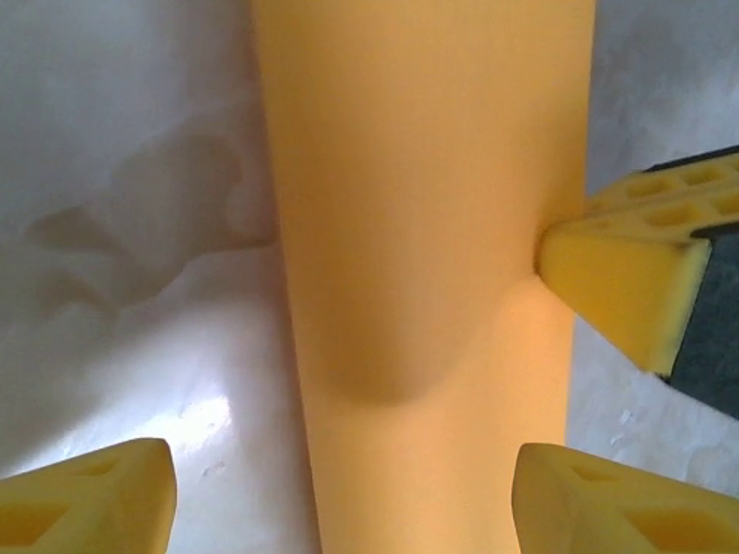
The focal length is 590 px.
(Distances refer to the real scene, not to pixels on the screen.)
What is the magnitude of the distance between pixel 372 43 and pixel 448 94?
20mm

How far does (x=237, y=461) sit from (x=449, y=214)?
70mm

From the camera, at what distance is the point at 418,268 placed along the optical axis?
0.401 ft

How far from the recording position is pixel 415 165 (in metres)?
0.115

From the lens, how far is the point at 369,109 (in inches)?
4.23

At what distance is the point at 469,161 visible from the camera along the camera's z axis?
12.3 centimetres

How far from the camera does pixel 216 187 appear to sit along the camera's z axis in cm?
11.3

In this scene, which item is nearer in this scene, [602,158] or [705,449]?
[602,158]

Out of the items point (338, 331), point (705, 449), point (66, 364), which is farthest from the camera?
point (705, 449)

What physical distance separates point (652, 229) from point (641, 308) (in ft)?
0.058

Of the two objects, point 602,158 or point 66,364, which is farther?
point 602,158

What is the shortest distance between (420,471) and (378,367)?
0.030m

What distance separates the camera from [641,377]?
9.89 inches

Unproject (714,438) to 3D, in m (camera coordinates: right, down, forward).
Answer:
(0.183, 0.086, 0.321)

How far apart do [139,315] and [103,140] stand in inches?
1.28

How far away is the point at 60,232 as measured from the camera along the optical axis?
96 mm

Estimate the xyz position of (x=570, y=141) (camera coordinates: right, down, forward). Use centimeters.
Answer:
(5.0, -3.4, 14.7)

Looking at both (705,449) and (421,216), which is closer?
(421,216)

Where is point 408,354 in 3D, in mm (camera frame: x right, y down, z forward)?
(8, 17, 127)

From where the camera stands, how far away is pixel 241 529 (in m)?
0.130

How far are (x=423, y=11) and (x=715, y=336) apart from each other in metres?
0.090

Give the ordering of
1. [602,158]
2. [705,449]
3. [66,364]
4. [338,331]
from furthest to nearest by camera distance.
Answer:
[705,449]
[602,158]
[338,331]
[66,364]

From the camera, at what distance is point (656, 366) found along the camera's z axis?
0.431ft
